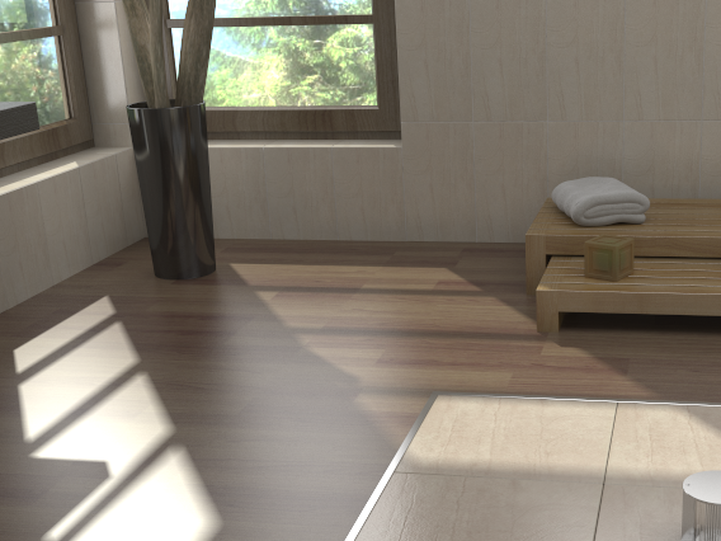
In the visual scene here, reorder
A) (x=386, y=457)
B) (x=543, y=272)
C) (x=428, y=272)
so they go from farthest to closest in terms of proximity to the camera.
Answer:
1. (x=428, y=272)
2. (x=543, y=272)
3. (x=386, y=457)

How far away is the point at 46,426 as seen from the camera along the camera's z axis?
3.05 meters

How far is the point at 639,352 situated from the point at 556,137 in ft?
4.69

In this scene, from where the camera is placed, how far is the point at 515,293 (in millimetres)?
3959

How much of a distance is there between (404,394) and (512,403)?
1.01ft

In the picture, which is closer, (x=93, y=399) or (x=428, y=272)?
(x=93, y=399)

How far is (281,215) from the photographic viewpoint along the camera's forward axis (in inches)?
194

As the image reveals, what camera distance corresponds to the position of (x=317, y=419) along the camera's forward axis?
2.97m

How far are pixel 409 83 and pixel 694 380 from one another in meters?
2.02

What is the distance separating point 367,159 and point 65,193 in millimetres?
1202

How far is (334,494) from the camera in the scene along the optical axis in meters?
2.54

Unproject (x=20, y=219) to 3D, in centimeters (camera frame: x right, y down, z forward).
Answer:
(-122, -18, 423)

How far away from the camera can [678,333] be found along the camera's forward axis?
11.3 feet

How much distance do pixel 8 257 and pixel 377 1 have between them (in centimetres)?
179

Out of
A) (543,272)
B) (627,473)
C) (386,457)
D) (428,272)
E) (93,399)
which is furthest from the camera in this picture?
(428,272)

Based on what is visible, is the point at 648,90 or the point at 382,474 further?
the point at 648,90

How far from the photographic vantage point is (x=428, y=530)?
7.68 ft

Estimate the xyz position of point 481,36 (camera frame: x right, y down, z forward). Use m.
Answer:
(0.48, -0.92, 4.48)

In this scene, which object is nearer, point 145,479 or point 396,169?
point 145,479

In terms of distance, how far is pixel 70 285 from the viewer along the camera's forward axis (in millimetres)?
4420

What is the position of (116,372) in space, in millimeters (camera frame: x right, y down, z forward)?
(-723, 307, 3425)

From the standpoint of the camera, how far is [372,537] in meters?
2.33

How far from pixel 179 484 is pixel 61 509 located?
262 millimetres
